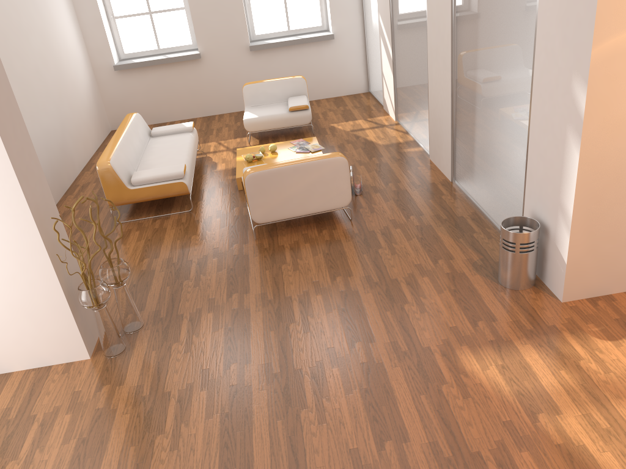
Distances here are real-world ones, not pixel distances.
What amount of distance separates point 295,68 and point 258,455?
23.2 feet

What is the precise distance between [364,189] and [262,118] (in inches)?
90.1

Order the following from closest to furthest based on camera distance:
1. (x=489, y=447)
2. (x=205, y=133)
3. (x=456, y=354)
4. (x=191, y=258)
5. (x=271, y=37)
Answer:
(x=489, y=447)
(x=456, y=354)
(x=191, y=258)
(x=205, y=133)
(x=271, y=37)

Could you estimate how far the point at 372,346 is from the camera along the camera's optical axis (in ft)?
11.2

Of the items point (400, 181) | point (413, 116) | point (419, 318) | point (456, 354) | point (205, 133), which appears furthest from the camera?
point (205, 133)

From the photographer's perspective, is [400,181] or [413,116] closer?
[400,181]

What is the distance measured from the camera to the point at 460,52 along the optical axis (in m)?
4.70

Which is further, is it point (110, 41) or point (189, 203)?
point (110, 41)

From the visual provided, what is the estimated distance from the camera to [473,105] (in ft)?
15.1

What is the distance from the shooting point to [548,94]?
10.9ft

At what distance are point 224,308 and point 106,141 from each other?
17.7 ft

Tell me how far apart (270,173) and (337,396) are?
2120 mm

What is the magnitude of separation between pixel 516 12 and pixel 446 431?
269 cm

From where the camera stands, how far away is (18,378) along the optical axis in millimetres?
3548

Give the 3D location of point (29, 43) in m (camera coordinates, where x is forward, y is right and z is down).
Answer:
(6.20, -3.24, -2.19)

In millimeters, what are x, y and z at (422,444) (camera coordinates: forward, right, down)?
(2717, 547, 1053)

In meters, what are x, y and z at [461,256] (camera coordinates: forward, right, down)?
(4.22, 1.16, 0.17)

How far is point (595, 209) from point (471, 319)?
101 cm

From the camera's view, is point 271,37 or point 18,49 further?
point 271,37

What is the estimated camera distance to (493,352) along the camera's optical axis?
10.6ft

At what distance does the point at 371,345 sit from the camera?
3.42 metres

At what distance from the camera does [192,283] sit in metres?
4.35

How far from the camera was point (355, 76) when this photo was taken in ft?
29.2
